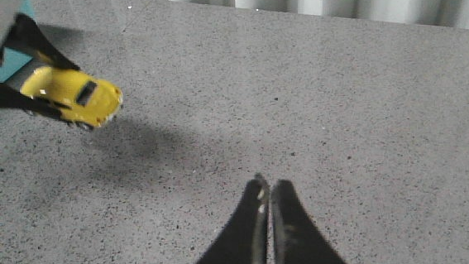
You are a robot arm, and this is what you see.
width across the yellow beetle: 4.5 centimeters
distance camera to the yellow beetle: 35.3 centimeters
